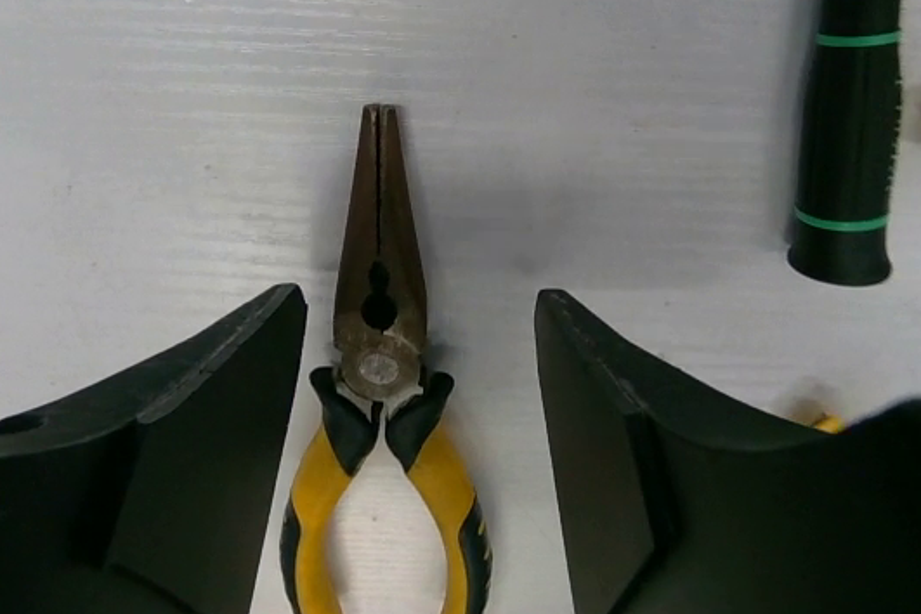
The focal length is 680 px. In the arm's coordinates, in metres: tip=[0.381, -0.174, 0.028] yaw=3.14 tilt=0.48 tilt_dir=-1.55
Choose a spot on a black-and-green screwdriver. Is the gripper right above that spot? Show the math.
Black-and-green screwdriver: pixel (852, 101)
Where the gripper would land: (417, 301)
Offset right in the image ≈ 0.079 m
Offset up in the image ≈ 0.047 m
Image right, in the arm's axes = (cos(yaw), sin(yaw)) = (cos(3.14), sin(3.14)) = (-1.000, 0.002)
Image up, in the arm's axes = (-sin(yaw), cos(yaw)) = (-0.002, -1.000)
Move = offset right * image right + offset up * image up = 0.079 * (-1.000, 0.002) + 0.047 * (-0.002, -1.000) = (-0.079, -0.047) m
Target = tip + move = (0.381, -0.174) + (-0.079, -0.047) = (0.302, -0.221) m
Length of the move = sqrt((-0.079)^2 + (-0.047)^2) = 0.092 m
Lined up (within 0.02 m)? 0.092 >= 0.02, so no
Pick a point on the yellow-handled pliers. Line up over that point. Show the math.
Yellow-handled pliers: pixel (382, 378)
Where the gripper would land: (417, 301)
Offset right in the image ≈ -0.008 m
Offset up in the image ≈ -0.019 m
Image right, in the arm's axes = (cos(yaw), sin(yaw)) = (cos(3.14), sin(3.14)) = (-1.000, 0.002)
Image up, in the arm's axes = (-sin(yaw), cos(yaw)) = (-0.002, -1.000)
Move = offset right * image right + offset up * image up = -0.008 * (-1.000, 0.002) + (-0.019) * (-0.002, -1.000) = (0.008, 0.019) m
Target = tip + move = (0.381, -0.174) + (0.008, 0.019) = (0.389, -0.155) m
Length of the move = sqrt(0.008^2 + 0.019^2) = 0.021 m
Lined up before moving (within 0.02 m)? 0.021 >= 0.02, so no
